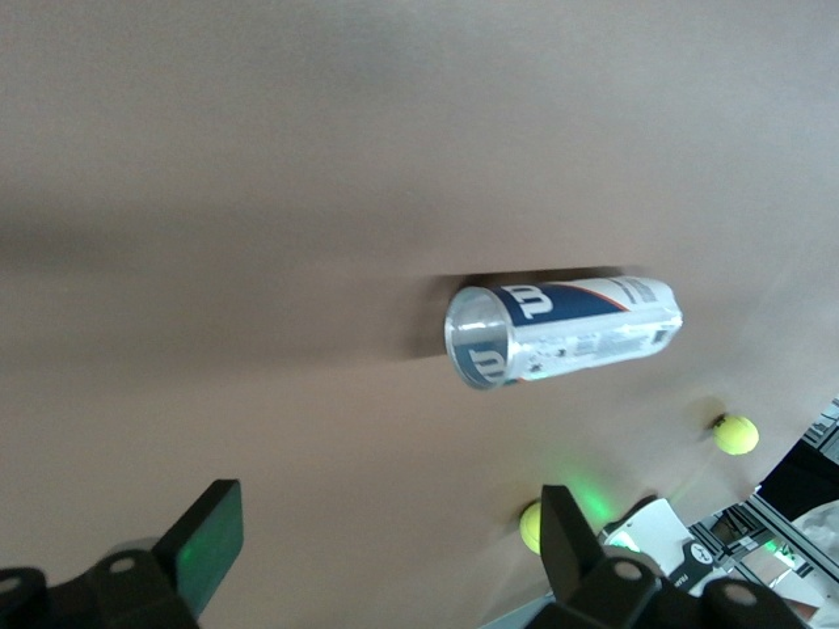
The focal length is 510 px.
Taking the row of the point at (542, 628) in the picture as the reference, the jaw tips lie above it.
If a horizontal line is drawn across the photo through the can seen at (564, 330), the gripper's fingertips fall below it.
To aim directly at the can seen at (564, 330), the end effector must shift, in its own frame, up.
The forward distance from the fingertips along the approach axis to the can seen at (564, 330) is 20.7 cm.
